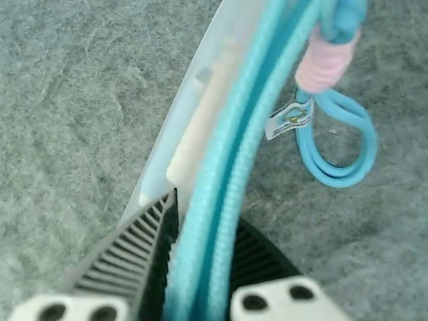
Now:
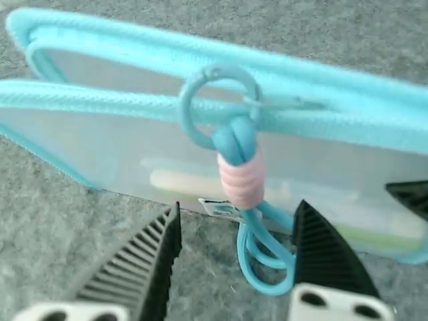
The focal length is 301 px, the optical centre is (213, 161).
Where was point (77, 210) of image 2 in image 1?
[88, 200]
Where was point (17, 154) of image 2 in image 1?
[13, 117]
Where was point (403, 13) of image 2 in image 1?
out of view
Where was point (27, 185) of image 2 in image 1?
[28, 159]
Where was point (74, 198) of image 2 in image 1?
[84, 185]
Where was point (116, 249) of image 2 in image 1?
on the gripper
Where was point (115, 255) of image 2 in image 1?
on the gripper
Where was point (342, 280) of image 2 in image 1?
on the gripper
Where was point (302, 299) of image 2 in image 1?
on the gripper
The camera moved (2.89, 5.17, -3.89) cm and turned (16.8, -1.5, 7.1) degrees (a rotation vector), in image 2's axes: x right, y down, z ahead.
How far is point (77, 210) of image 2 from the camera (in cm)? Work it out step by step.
Same point in image 1: (88, 200)
Lens distortion: small
With the camera's turn undone = (88, 200) rotated by (-16.8, 1.5, -7.1) degrees = (98, 312)
Parallax in y = 312 - 210 = 102 px
Pixels from centre = 312 - 161 = 151 px
Depth = (focal length × move down - pixels from centre × move ahead) / parallax = (301 × 5.17 - 151 × (-3.89)) / 102 = (1556.17 - (-587.39)) / 102 = 2143.56 / 102 = 21.0 cm
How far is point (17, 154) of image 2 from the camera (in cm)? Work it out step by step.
Same point in image 1: (13, 117)
Lens distortion: small
With the camera's turn undone = (13, 117) rotated by (-16.8, 1.5, -7.1) degrees = (23, 230)
Parallax in y = 230 - 154 = 76 px
Pixels from centre = 230 - 161 = 69 px
Depth = (focal length × move down - pixels from centre × move ahead) / parallax = (301 × 5.17 - 69 × (-3.89)) / 76 = (1556.17 - (-268.41)) / 76 = 1824.58 / 76 = 24.0 cm
